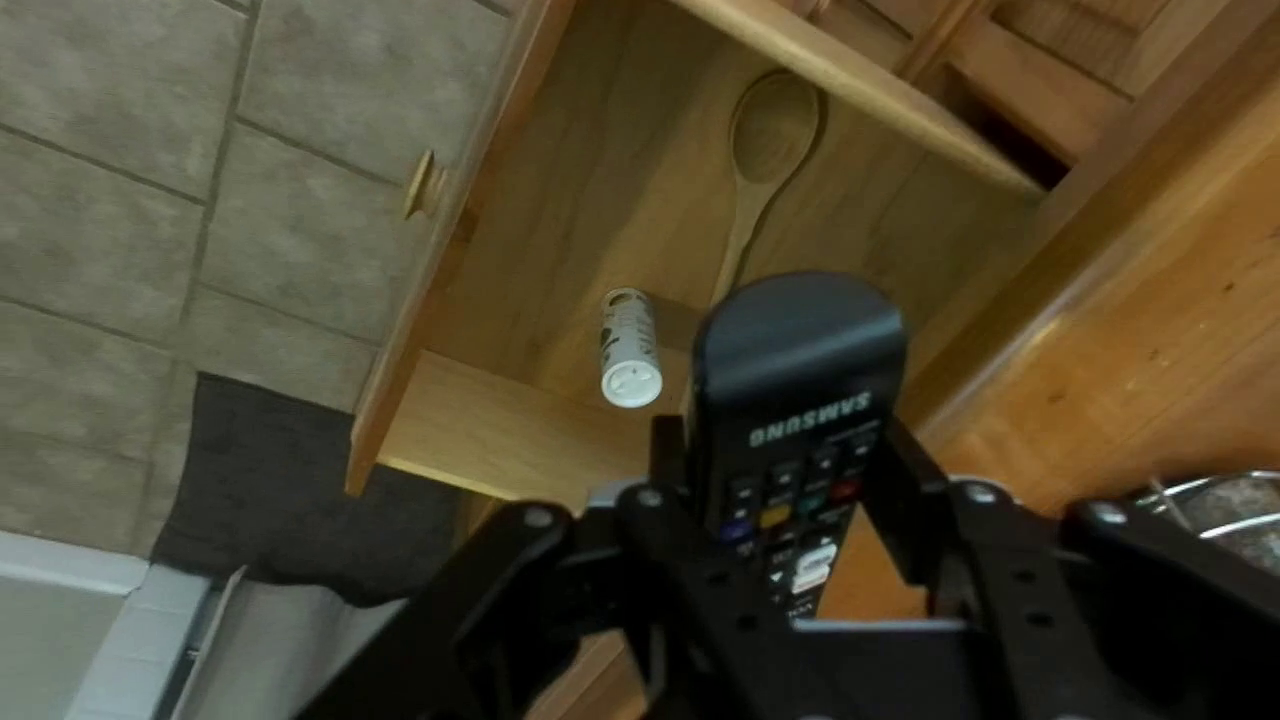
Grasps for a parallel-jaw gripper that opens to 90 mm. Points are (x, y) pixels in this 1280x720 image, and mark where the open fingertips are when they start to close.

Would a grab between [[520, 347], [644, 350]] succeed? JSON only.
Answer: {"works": false, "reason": "finger_hits_object"}

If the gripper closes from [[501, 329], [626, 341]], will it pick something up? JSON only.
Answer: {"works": false, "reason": "finger_hits_object"}

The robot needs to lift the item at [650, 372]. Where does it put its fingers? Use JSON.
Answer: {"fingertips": [[585, 359], [672, 351]]}

